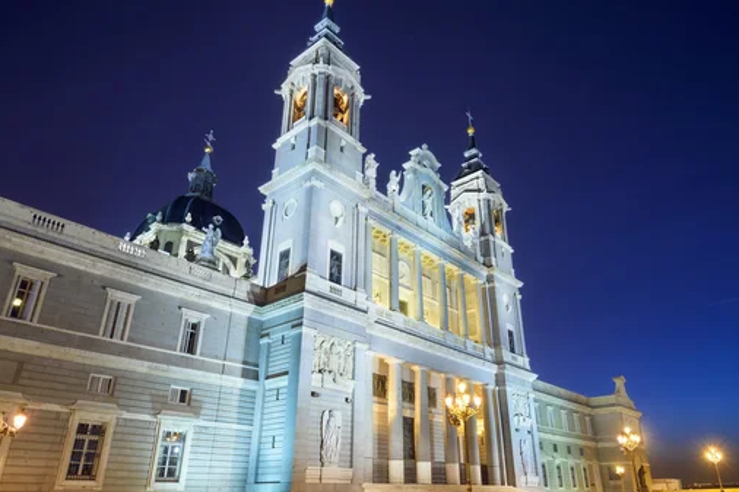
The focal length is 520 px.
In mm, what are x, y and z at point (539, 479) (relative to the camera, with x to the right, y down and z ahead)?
(13444, 18440, 40023)

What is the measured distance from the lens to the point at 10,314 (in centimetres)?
2053

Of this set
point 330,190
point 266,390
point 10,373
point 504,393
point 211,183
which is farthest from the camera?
point 211,183

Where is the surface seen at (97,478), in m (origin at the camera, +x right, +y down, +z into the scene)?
(-10.85, 9.27, 20.84)

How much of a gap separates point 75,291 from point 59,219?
3.27m

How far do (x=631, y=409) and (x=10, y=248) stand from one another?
208 feet

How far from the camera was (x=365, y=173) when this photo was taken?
119 feet

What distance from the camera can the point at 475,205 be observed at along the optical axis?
4993cm

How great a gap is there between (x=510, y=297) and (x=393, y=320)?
1748 centimetres

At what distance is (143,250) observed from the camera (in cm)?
2541

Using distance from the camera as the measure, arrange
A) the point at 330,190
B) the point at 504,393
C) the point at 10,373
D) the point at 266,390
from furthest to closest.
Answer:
1. the point at 504,393
2. the point at 330,190
3. the point at 266,390
4. the point at 10,373

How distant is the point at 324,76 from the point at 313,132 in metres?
5.00

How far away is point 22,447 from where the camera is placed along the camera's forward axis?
1949 cm

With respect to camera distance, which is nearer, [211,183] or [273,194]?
[273,194]

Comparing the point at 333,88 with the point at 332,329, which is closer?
the point at 332,329

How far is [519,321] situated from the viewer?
46114mm

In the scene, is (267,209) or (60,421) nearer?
(60,421)

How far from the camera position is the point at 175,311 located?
25.4 m

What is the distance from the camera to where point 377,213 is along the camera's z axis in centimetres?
3527

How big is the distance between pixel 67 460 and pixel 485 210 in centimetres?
3859

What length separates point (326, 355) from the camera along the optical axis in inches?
1072

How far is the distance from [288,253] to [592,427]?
45888 millimetres

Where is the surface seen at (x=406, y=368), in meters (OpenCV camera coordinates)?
(2.47, 8.09, 33.90)
